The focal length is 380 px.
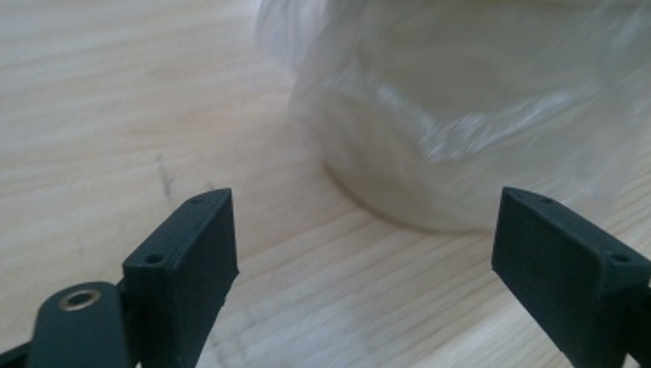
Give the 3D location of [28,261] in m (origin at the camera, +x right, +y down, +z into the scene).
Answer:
(-0.134, 0.035, 0.171)

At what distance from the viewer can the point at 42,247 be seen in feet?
0.58

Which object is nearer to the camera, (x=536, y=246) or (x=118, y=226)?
(x=536, y=246)

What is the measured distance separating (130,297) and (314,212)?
0.442ft

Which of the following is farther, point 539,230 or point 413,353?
point 413,353

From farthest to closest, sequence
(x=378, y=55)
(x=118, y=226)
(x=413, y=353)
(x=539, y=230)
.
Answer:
(x=118, y=226) > (x=413, y=353) > (x=378, y=55) > (x=539, y=230)

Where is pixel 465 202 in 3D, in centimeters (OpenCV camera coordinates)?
(5.6, 0.7, 15.1)

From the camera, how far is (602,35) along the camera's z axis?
10.4cm

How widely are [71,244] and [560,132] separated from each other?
20.9 centimetres

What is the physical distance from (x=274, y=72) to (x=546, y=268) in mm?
226

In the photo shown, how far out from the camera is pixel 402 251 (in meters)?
0.18

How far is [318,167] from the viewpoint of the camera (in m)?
0.21

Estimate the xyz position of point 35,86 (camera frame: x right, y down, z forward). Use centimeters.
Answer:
(-18.6, -6.3, 24.5)

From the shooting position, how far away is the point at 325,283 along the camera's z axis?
6.83 inches

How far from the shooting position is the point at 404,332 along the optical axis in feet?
0.53

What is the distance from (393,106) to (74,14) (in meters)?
0.30

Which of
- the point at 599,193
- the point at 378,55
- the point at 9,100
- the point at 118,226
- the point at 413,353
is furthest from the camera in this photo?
the point at 9,100

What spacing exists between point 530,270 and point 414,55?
70mm

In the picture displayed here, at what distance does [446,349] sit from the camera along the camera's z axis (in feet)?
0.51

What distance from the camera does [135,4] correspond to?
318mm

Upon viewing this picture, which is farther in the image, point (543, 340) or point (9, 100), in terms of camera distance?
point (9, 100)

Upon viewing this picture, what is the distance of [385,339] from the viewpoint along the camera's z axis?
0.521 ft

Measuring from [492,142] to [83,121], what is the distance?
8.88 inches
